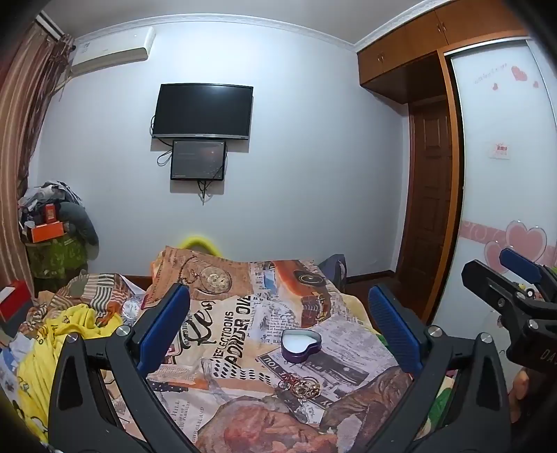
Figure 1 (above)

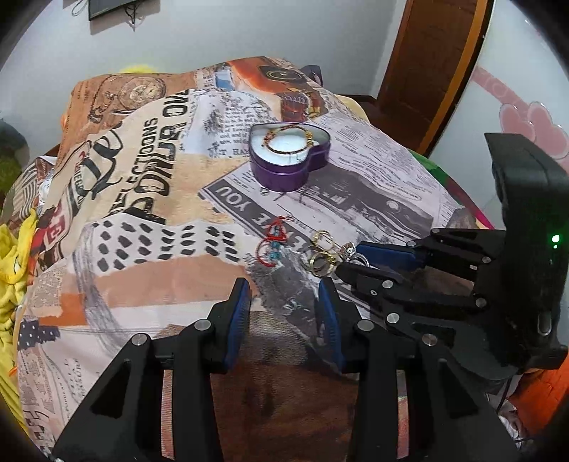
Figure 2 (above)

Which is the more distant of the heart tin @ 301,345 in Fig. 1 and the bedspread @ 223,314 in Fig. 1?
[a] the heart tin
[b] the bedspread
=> b
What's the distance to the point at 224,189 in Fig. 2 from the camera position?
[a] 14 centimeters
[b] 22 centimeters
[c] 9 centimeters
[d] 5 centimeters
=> b
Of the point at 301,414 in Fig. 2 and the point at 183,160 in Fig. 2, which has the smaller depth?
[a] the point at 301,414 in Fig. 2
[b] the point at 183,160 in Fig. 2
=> a
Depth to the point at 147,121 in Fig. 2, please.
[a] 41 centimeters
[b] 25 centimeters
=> b
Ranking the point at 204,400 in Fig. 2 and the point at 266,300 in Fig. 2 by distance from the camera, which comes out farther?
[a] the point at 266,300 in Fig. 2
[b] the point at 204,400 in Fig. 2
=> a
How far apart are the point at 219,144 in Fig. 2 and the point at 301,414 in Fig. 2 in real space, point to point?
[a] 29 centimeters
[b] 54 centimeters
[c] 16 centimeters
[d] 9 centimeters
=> a
